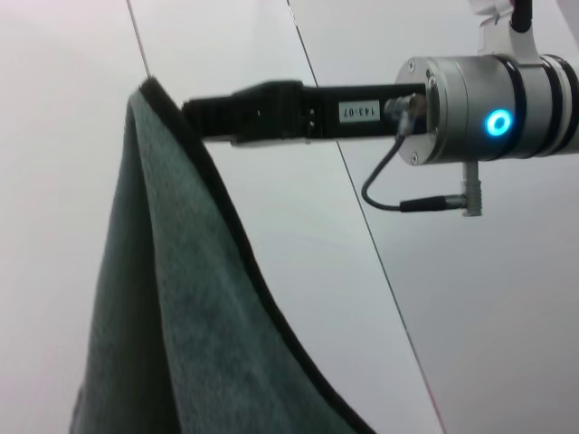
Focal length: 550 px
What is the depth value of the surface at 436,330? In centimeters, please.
72.9 centimeters
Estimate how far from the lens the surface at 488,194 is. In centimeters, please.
70.2 centimeters
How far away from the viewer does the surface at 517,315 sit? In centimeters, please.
67.8 centimeters
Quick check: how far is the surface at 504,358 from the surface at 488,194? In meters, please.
0.204 meters
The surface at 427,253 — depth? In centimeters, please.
74.2 centimeters
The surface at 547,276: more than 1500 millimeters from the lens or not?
no
